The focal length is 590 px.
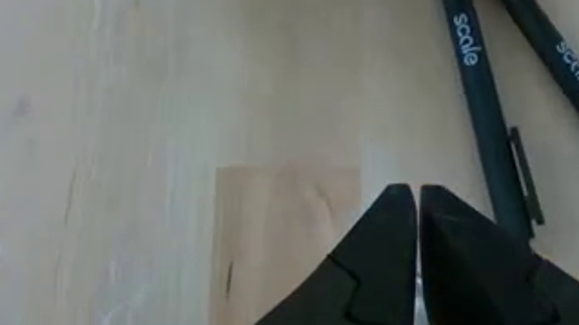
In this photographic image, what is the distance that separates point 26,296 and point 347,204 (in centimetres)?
10.0

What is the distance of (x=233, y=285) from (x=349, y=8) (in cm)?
10.4

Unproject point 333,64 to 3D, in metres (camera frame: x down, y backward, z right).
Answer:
(-0.035, -0.206, 0.016)

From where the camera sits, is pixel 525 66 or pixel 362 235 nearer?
pixel 362 235

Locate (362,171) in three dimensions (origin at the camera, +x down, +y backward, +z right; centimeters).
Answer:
(0.3, -19.4, 2.4)

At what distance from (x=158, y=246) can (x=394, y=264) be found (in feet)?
0.43

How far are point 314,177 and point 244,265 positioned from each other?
0.117 feet

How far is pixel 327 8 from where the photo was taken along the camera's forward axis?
21.2 centimetres

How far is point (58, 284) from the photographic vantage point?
0.19 m

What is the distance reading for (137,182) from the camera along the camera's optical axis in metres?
0.20

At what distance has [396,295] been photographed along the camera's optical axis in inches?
2.58

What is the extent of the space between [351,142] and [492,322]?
13.6cm

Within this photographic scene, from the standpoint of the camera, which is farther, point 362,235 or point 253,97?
point 253,97

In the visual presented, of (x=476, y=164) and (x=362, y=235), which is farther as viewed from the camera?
(x=476, y=164)

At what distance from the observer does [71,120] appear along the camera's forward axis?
0.21 m

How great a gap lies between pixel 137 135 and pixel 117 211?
0.085 ft

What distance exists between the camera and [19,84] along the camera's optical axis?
210 mm

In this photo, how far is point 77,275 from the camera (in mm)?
191

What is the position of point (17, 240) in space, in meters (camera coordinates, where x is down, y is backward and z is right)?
(0.023, -0.194, -0.083)

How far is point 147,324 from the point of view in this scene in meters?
0.18

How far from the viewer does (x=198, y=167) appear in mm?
200
